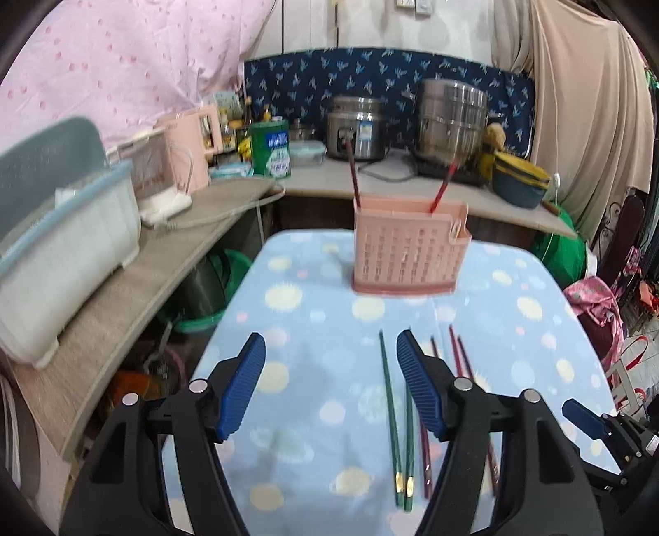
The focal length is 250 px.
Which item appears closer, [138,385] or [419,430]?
[419,430]

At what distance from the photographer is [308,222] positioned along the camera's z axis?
0.887 m

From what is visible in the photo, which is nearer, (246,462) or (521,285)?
(246,462)

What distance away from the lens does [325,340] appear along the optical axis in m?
0.339

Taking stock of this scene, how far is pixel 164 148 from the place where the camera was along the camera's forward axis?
0.505m

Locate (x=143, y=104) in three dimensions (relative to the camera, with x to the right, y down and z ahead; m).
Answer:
(-0.570, -0.499, 0.493)

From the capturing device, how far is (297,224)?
0.900 m

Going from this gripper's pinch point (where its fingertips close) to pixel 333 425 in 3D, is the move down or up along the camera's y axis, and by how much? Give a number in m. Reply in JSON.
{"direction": "down", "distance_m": 0.140}

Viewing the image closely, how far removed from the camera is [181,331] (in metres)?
0.536

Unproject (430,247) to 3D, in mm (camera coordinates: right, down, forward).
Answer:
(148, -30, 351)

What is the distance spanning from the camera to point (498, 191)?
73.5 centimetres

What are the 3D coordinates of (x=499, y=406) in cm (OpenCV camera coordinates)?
(5.7, 4.6, 6.1)

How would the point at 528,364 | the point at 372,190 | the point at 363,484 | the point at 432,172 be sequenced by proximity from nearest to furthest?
the point at 363,484 → the point at 528,364 → the point at 372,190 → the point at 432,172

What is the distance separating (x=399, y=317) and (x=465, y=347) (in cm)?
11.2

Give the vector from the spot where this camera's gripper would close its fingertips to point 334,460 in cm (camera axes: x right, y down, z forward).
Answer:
(0.5, 16.7, 7.8)

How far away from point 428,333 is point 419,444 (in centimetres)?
16.3

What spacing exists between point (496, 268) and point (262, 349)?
0.524m

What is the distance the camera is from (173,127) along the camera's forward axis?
0.506 meters

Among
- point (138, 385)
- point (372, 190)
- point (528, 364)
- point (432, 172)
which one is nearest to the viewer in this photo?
point (528, 364)

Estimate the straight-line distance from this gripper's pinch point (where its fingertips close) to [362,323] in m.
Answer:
0.242

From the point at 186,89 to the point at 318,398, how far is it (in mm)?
1054

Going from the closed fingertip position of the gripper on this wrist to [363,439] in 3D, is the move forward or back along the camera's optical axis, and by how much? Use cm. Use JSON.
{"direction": "forward", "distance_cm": 9.7}

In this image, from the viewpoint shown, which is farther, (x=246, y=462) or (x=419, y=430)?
(x=419, y=430)

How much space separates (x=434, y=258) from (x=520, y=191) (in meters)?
0.604

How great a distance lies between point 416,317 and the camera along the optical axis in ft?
1.198

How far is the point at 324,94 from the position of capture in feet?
3.283

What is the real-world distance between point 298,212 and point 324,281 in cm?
49.1
